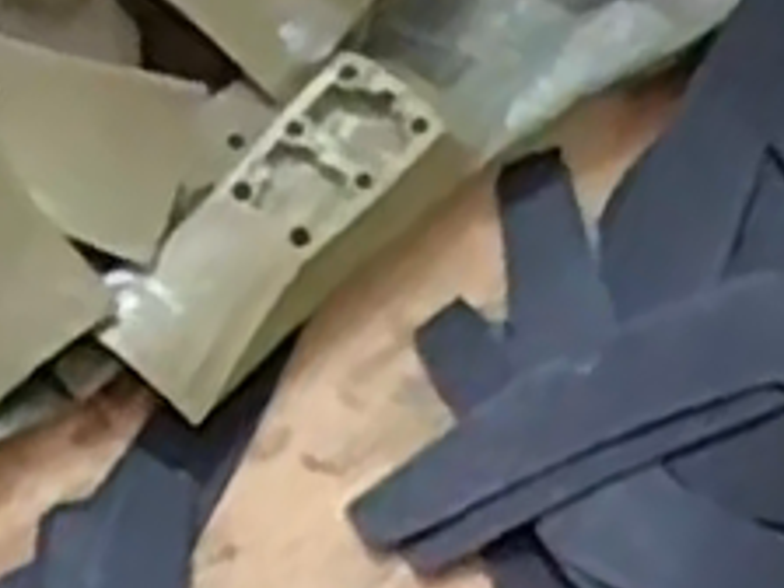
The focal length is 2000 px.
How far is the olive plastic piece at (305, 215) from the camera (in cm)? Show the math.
Edges: (136, 374), (424, 88)
True span ~ 9.6 cm
Span in the image = sqrt((424 - 136)**2 + (374 - 88)**2) = 406 px
Distance = focal length * true span / span in the image = 2000 * 9.6 / 406 = 47.3 cm
